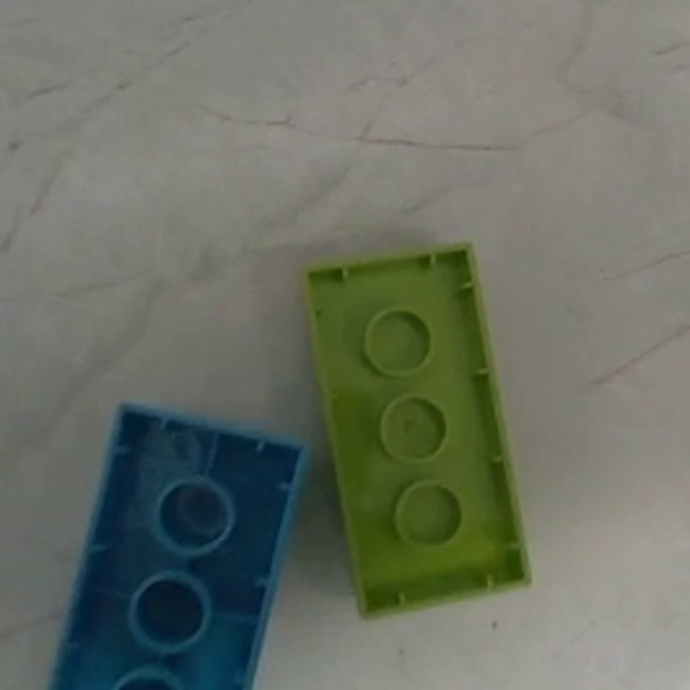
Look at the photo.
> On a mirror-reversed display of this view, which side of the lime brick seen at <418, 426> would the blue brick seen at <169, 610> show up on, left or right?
right
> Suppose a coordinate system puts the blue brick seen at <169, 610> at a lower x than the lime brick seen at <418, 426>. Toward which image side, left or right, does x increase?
right
